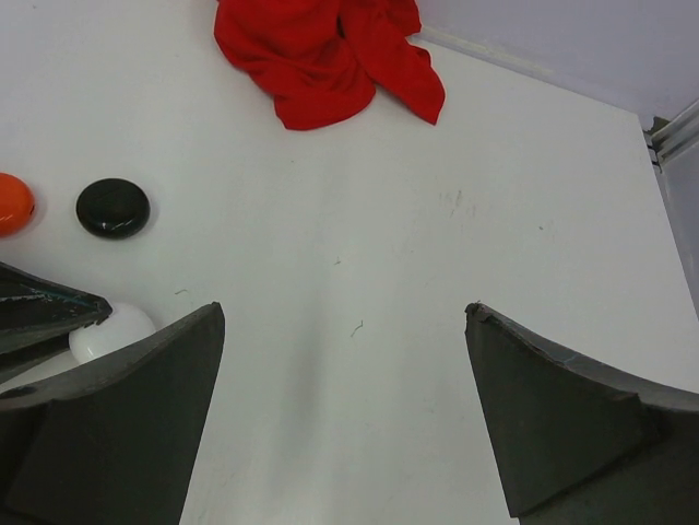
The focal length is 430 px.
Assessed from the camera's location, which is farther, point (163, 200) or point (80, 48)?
point (80, 48)

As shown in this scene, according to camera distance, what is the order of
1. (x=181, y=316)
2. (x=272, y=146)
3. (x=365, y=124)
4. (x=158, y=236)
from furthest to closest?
(x=365, y=124) → (x=272, y=146) → (x=158, y=236) → (x=181, y=316)

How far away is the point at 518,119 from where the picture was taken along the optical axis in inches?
20.05

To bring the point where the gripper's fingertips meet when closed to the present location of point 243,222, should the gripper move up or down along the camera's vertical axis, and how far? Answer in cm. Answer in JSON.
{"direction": "up", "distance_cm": 5.1}

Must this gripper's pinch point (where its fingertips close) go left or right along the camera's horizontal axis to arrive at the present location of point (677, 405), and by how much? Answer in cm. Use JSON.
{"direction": "right", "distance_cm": 5.0}

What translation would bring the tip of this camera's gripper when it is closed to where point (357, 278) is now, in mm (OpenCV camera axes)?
(9, -5, 207)

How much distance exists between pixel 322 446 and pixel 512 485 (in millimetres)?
204

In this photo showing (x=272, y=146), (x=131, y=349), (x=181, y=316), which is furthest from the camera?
(x=272, y=146)

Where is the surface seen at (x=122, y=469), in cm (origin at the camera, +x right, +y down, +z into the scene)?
(-4.4, 4.0, 8.3)

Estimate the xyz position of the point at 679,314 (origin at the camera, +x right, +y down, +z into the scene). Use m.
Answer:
(0.344, 0.053, 0.439)

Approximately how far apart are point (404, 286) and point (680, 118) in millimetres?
500

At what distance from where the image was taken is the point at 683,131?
56.9 centimetres

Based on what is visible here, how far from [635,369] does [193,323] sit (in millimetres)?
419

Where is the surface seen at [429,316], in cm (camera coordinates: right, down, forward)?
(6.7, 4.4, 35.8)

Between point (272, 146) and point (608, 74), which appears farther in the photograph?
point (608, 74)

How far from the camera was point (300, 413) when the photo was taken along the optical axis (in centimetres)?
29.7

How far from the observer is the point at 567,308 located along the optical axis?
0.402 metres

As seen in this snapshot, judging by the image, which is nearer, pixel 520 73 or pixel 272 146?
pixel 272 146

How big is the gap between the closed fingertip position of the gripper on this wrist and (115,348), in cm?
18.4

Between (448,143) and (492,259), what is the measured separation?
14.0 centimetres

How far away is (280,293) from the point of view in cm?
33.2

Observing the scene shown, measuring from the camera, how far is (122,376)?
8.4 centimetres

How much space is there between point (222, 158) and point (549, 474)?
13.80 inches

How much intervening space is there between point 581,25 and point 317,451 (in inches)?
21.16

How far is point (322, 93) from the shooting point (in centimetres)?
40.5

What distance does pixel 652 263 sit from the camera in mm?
463

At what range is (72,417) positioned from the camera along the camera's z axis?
6.7 cm
